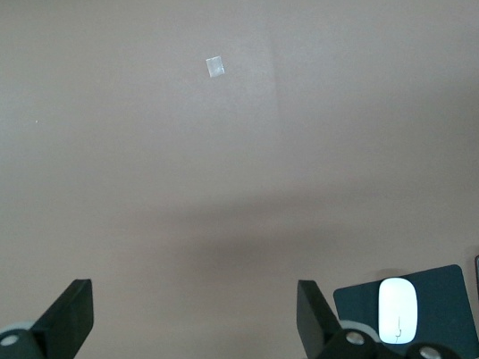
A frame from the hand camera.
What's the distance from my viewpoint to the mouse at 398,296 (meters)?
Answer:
0.55 m.
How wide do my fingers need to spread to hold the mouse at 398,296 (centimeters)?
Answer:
6 cm.
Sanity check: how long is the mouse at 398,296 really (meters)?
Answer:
0.11 m.
